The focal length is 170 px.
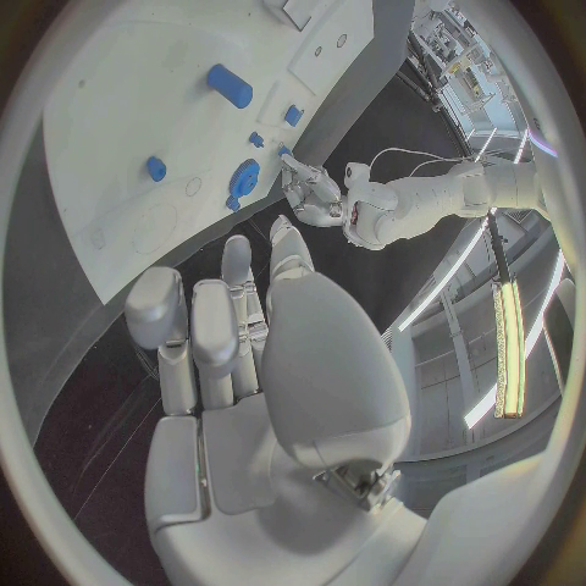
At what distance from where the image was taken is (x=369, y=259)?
1066mm

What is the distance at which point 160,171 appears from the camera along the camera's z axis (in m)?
0.089

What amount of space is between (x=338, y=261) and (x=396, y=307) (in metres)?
0.564

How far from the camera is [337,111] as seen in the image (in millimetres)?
321

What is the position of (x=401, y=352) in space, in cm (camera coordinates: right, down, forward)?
(155.0, 64.7, 187.7)

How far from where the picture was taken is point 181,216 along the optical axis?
18.3 cm

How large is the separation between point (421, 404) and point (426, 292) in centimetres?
144.5

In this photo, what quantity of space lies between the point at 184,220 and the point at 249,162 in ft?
0.397

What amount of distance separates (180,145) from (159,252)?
0.132 m

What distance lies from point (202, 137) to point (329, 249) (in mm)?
1056

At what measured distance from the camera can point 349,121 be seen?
0.448m

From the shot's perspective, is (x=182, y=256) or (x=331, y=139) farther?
(x=331, y=139)

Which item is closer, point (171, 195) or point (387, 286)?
point (171, 195)

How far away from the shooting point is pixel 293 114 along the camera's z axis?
188mm

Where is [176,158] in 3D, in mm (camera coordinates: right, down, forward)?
(-99, -97, 109)

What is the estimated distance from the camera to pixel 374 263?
106.7 cm

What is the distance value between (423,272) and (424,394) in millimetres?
2062

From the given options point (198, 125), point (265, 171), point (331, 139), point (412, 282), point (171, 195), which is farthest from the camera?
point (412, 282)

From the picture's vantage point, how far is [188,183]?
15.7 cm

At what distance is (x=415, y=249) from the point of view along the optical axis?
0.961 metres

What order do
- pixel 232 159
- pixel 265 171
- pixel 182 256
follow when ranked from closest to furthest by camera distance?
pixel 232 159, pixel 182 256, pixel 265 171

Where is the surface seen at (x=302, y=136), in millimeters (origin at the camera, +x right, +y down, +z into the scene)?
(33, -277, 300)

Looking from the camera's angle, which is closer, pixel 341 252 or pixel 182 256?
pixel 182 256
